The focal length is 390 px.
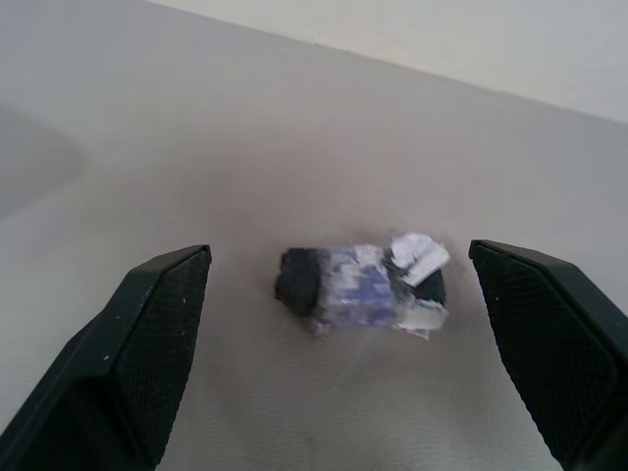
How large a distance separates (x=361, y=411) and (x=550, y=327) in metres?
0.046

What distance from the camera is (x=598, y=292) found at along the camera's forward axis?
0.067 metres

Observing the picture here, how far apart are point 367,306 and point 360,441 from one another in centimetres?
3.0

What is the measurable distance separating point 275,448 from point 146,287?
47mm

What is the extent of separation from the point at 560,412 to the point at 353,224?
0.242 ft

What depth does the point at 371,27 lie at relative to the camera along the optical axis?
21.2 centimetres

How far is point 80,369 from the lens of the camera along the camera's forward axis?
55 mm

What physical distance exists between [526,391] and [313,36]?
0.194 meters

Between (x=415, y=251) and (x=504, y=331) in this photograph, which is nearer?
(x=504, y=331)

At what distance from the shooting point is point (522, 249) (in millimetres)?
86

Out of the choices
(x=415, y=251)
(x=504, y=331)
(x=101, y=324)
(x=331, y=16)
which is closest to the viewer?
(x=101, y=324)

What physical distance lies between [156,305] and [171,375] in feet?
0.049

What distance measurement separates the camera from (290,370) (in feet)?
0.315

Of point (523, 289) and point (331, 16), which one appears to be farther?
point (331, 16)

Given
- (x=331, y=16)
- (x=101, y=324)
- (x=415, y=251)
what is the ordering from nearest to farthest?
(x=101, y=324) → (x=415, y=251) → (x=331, y=16)

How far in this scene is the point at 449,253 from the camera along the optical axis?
4.67 inches

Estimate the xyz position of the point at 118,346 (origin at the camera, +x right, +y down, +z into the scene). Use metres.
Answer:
(-0.028, 0.017, 0.057)

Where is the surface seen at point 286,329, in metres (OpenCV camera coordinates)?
(-0.006, 0.025, 0.103)

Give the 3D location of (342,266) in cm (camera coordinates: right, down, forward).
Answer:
(0.9, 0.8, 10.1)

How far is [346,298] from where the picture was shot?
0.096 metres

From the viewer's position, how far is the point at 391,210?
0.128 metres

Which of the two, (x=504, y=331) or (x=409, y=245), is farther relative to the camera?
(x=409, y=245)

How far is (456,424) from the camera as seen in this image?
0.287 ft
